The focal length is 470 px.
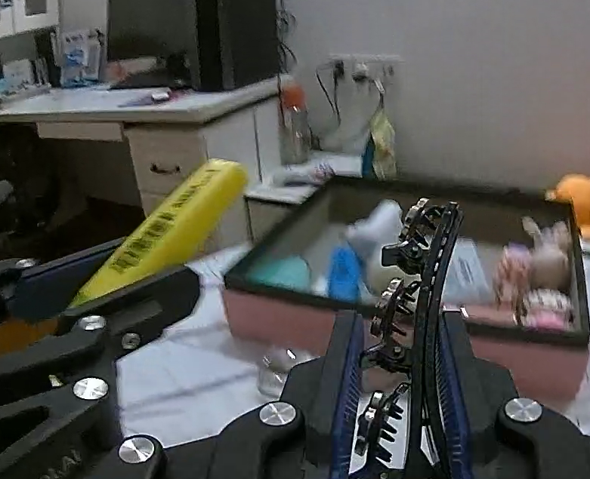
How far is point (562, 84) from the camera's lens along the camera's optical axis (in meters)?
1.138

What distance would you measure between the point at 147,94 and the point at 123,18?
0.440m

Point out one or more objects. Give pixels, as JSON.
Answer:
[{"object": "black hair clip", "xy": [417, 289]}, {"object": "clear glass jar", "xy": [277, 364]}]

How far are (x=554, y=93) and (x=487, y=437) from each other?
1.386m

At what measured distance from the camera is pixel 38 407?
8.2 cm

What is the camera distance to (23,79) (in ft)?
6.741

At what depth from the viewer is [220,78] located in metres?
1.304

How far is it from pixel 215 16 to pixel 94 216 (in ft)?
5.066

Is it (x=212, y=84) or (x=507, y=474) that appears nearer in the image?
(x=507, y=474)

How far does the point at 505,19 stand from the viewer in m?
1.139

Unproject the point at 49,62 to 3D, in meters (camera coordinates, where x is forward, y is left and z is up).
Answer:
(2.119, 1.364, 0.891)

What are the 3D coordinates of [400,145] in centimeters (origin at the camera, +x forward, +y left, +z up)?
(147.5, -33.9, 30.9)

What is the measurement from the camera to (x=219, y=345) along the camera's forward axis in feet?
1.216

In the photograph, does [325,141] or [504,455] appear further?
[325,141]

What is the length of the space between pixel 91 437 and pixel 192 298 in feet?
0.241

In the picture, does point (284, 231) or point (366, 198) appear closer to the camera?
point (284, 231)

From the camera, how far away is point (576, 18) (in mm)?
1032

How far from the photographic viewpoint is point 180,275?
0.477 ft
